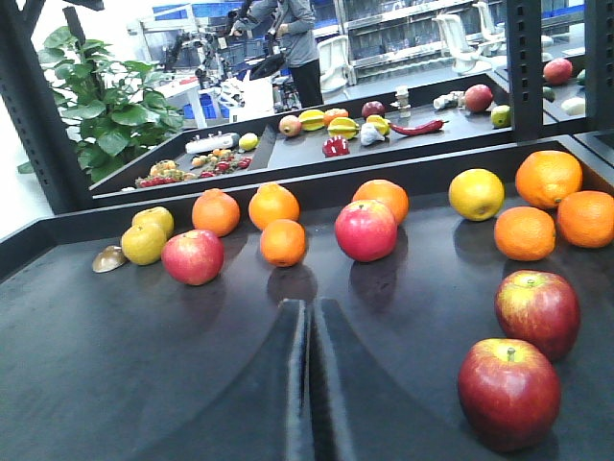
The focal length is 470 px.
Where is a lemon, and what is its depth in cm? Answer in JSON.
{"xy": [476, 192], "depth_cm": 74.0}
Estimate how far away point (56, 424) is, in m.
0.538
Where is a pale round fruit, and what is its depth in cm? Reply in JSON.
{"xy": [158, 215], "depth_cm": 97.7}
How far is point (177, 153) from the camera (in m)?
1.762
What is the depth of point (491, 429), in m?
0.368
